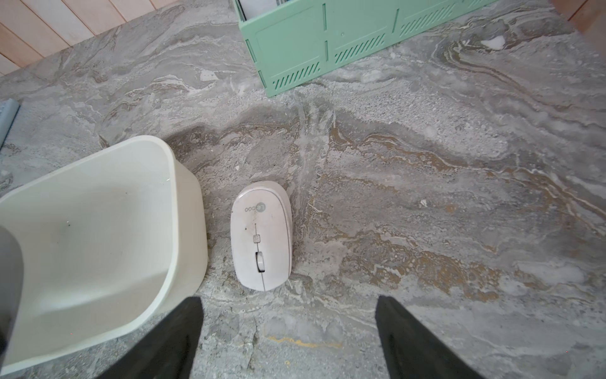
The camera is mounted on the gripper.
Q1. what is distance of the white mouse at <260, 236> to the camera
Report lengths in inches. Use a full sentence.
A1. The distance between the lens and the white mouse at <260, 236> is 7.6 inches.

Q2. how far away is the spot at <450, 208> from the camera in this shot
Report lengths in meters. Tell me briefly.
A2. The depth of the spot at <450, 208> is 0.191 meters.

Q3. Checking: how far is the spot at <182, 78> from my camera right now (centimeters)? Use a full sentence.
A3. The estimated depth of the spot at <182, 78> from the camera is 33.5 centimeters.

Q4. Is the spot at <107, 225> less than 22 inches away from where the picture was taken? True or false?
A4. True.

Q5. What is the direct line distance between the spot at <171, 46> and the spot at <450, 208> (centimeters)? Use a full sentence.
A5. A straight line from the spot at <171, 46> to the spot at <450, 208> would be 46.6 centimeters long.

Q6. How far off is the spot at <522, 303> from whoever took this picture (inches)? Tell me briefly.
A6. The depth of the spot at <522, 303> is 6.3 inches.

